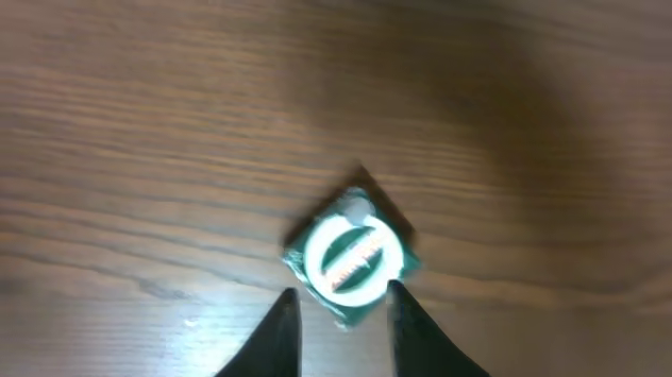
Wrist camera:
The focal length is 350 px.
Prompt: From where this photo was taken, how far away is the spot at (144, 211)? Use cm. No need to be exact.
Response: 21 centimeters

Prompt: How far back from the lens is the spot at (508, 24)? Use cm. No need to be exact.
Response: 24 centimeters

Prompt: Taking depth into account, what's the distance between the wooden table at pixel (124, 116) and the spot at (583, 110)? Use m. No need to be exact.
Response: 0.32 meters

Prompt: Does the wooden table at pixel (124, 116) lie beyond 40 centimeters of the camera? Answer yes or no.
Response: no

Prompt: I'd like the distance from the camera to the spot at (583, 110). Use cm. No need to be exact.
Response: 26 centimeters

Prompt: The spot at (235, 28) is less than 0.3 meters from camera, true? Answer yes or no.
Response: yes

